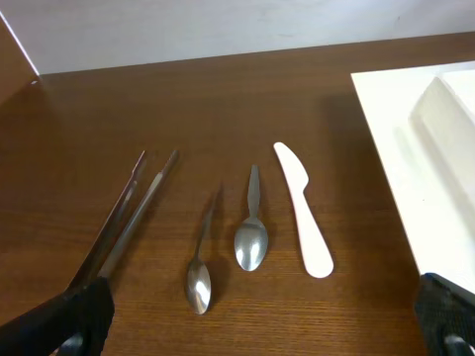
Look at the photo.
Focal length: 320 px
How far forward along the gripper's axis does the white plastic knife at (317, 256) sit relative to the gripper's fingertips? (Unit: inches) 5.4 inches.
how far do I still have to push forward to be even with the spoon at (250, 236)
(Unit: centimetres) 15.1 centimetres.
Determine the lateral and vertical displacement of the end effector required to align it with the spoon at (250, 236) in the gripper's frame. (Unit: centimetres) Left by 1.3 centimetres; down by 9.0 centimetres.
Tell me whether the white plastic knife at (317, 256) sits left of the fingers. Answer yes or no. No.
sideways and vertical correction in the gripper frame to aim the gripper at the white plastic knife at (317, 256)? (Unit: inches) Right by 1.6 inches; down by 3.9 inches.
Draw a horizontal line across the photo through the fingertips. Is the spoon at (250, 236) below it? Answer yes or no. No.
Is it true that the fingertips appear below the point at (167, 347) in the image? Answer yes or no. No.
